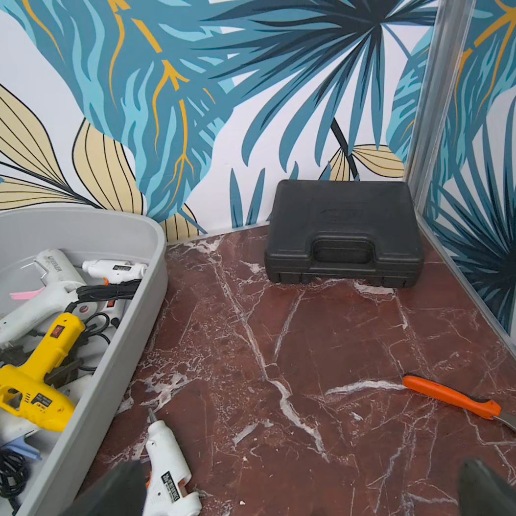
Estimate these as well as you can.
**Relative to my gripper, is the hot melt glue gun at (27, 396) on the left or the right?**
left

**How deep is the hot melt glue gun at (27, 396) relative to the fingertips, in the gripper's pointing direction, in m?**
0.210 meters

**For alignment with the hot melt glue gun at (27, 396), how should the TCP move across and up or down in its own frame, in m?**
left by 0.300 meters and down by 0.172 meters

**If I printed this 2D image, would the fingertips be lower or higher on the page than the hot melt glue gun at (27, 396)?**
lower

